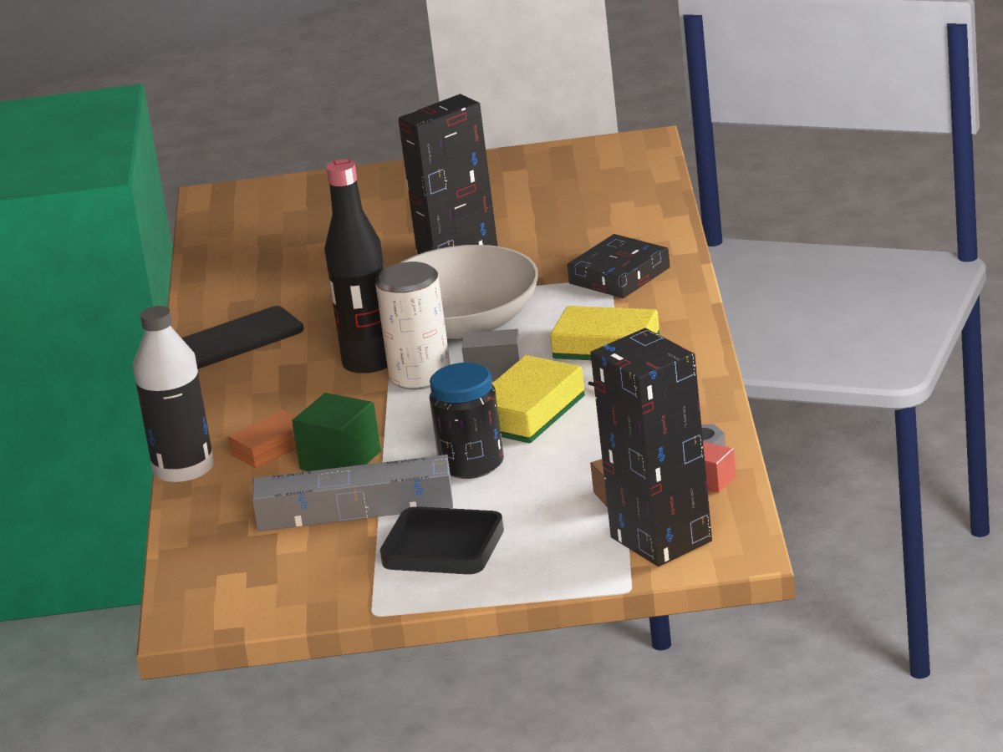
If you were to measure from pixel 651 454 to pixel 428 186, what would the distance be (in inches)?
26.84

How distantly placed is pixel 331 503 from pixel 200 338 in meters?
0.445

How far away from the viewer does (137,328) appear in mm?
4537

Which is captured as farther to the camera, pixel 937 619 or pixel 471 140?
pixel 937 619

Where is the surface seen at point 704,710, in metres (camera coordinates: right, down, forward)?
(0.282, 0.465, 4.346)

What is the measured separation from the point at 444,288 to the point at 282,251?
25.6cm

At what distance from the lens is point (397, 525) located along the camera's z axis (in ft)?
9.919

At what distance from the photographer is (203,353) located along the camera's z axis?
11.185 feet

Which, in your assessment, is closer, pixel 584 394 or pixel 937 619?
pixel 584 394

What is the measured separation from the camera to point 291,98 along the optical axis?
6445mm

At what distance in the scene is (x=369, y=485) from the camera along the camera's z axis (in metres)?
3.054

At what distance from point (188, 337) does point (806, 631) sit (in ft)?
4.497

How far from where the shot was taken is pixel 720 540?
116.75 inches

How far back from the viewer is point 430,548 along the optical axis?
300.2 cm

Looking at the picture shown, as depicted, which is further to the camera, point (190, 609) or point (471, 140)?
point (471, 140)

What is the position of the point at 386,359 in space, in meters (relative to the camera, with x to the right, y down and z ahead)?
(-0.123, -0.017, 3.342)

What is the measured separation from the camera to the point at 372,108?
20.838ft
